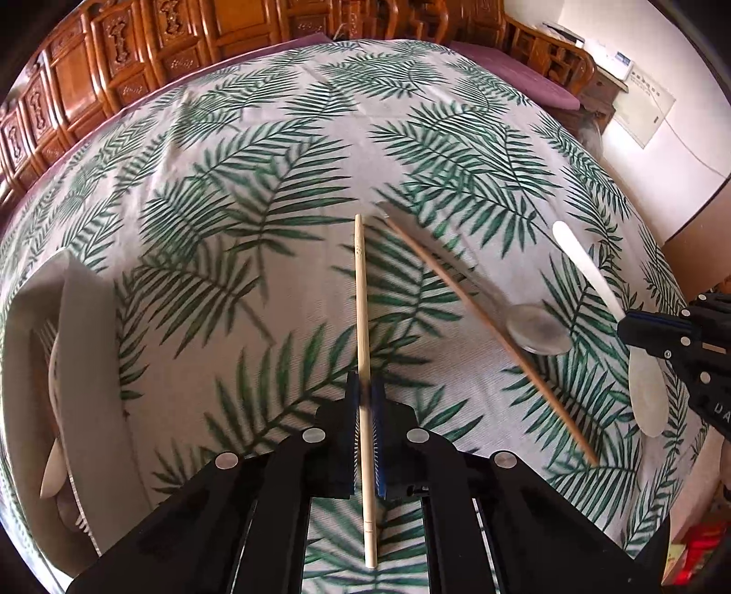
what is distance of pixel [341, 457] to the camera
Answer in centimetres. 7.5 centimetres
Would pixel [387, 441] be farther from the viewpoint than pixel [473, 294]? no
Tell me if pixel [283, 316] is farther away than pixel [456, 236]. no
